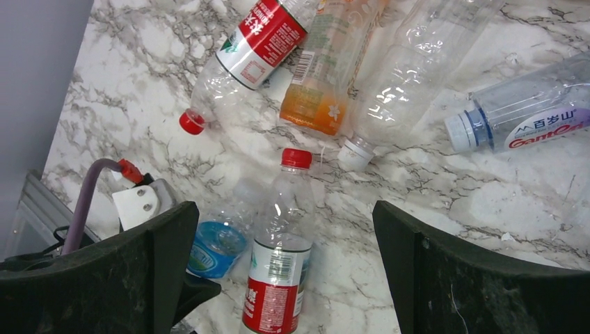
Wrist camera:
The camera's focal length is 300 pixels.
To line the gripper up with the red label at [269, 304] along the image's horizontal axis, should it move left or right?
(1) left
(2) right
=> 1
Is 2 cm of forward travel enough to carry the fingertips beyond the point where they line up with the red label?
(1) Yes
(2) No
=> 1
Are my jaws positioned on the right of the white-capped bottle at [531, 109]?
(1) No
(2) Yes
=> 1
If the orange bottle at [314, 104] were picked up and set down at the white-capped bottle at [531, 109], which way would it have moved across the image: left or right?
(1) left
(2) right
=> 2
As seen in the frame, should the red label be carried up or down to reach the orange bottle at [314, 104]?
(1) up
(2) down
=> 1
